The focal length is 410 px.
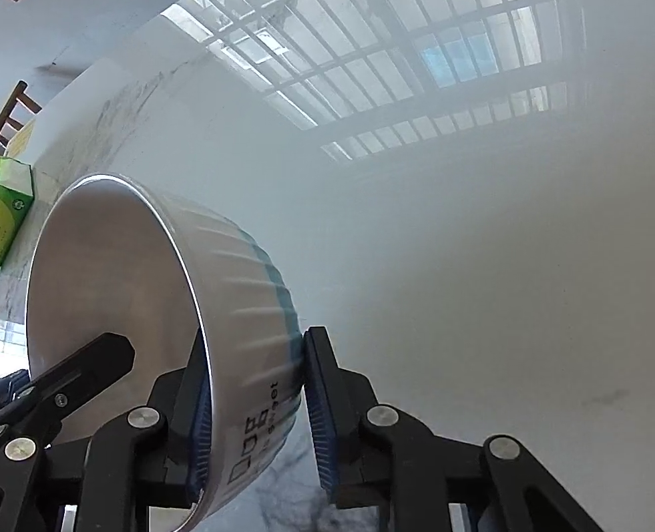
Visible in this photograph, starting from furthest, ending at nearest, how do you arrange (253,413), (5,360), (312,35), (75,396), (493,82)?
(5,360) > (312,35) > (493,82) > (75,396) > (253,413)

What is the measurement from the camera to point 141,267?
5.86 inches

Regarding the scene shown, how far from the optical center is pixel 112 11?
2.883 feet

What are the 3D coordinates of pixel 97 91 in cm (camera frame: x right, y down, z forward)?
(-26.2, -20.2, 39.3)

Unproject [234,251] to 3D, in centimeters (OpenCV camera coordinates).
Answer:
(-2.2, -0.3, 9.7)

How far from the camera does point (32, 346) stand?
13.2 centimetres

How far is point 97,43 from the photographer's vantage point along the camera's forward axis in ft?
3.236

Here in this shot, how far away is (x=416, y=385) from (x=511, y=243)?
2.48 inches

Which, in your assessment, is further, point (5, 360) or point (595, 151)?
point (5, 360)

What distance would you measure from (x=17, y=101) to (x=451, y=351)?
5.195 feet

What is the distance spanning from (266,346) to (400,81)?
5.96 inches

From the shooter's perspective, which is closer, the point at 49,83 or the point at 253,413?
the point at 253,413

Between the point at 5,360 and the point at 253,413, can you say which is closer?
the point at 253,413

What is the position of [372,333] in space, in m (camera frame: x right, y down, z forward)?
(0.018, 0.027, 0.163)

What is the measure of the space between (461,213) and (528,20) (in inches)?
4.13

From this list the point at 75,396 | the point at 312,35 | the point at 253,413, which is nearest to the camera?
the point at 253,413

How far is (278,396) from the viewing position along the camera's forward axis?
9.6 centimetres

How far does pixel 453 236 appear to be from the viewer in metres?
0.156

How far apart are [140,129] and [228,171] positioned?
0.138 m

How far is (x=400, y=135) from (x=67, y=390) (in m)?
0.175

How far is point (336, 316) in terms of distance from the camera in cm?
17.3

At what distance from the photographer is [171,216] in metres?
0.087

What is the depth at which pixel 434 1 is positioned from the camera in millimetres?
186
